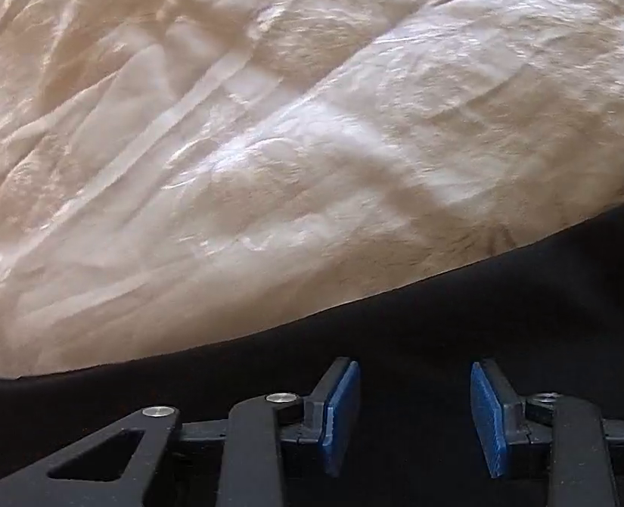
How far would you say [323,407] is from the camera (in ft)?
0.351

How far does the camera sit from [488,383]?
0.115 m

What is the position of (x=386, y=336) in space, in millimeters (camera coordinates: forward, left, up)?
(187, -25, -28)

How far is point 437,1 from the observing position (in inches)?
8.86

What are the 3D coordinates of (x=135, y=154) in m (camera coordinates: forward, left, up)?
(0.250, 0.084, 0.045)

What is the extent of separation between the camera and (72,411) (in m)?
0.212

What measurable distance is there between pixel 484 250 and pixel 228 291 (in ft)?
0.317

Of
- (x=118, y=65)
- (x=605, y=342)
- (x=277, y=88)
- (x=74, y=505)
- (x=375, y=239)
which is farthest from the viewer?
(x=118, y=65)

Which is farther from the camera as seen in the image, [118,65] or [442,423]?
[118,65]

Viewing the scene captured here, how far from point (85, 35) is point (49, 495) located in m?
0.284

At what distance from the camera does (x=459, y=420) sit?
0.172m

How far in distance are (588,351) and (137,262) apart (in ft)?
0.590

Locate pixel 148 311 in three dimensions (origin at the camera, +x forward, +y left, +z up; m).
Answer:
(0.221, 0.067, -0.023)

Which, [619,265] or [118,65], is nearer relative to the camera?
[619,265]

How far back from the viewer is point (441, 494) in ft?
0.540

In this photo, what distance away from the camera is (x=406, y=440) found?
17.5 centimetres

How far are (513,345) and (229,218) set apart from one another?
0.391 feet

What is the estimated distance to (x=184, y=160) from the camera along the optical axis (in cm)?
24.0

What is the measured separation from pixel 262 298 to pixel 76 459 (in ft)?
0.418

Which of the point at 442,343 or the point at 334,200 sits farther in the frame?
the point at 334,200

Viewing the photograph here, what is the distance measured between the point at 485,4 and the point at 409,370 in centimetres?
15.7

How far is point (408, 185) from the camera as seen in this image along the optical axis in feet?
0.667

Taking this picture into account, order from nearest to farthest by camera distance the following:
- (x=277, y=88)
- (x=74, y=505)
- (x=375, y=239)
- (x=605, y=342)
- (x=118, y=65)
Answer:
(x=74, y=505)
(x=605, y=342)
(x=375, y=239)
(x=277, y=88)
(x=118, y=65)
